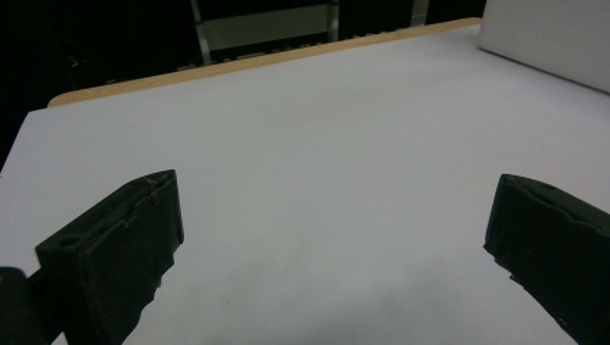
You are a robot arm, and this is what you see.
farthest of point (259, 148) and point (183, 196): Point (259, 148).
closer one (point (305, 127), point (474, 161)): Point (474, 161).
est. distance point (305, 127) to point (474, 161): 14.8 centimeters.
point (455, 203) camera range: 21.7 centimeters.
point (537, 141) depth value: 27.2 centimeters.
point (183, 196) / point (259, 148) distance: 7.7 centimeters.
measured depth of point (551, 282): 7.3 centimeters.
